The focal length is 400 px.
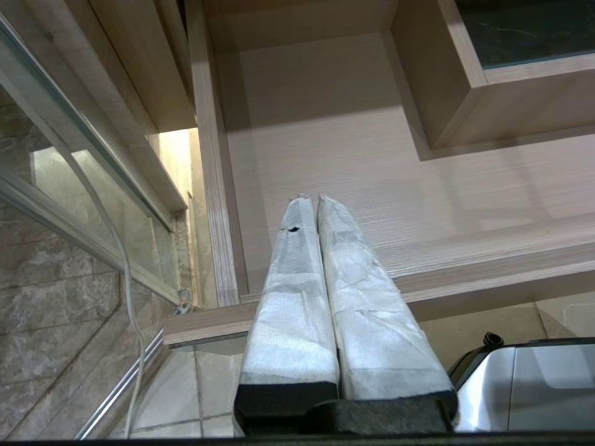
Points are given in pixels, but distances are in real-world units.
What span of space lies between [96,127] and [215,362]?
1.260ft

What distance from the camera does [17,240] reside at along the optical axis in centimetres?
63.9

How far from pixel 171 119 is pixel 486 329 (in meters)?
0.57

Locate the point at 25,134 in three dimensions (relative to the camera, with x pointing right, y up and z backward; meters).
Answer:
(-0.189, 0.062, -0.262)

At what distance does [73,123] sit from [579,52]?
0.65 meters

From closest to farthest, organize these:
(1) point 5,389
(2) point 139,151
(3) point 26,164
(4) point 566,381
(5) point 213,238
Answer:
(3) point 26,164
(5) point 213,238
(4) point 566,381
(2) point 139,151
(1) point 5,389

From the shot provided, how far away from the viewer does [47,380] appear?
56.0cm

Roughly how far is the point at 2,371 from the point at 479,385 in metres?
0.65

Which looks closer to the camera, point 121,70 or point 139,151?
point 121,70

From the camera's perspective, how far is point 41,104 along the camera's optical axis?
29.4 centimetres

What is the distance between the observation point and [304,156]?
1.564 feet

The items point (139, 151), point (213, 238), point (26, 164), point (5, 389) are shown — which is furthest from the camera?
point (5, 389)

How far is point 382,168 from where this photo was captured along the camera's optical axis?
476mm

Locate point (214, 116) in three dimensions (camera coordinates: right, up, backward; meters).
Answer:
(-0.077, 0.098, -0.361)

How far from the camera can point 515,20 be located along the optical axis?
580 millimetres

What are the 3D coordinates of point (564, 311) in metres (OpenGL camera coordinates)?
(0.423, -0.142, -0.640)

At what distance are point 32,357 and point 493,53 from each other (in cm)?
80.5

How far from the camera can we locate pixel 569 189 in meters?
0.48

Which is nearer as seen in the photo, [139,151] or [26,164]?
[26,164]

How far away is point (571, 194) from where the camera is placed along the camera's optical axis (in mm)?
481

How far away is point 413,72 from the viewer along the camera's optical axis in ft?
1.60

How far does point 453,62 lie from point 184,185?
0.43m

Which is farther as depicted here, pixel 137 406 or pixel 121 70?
pixel 137 406
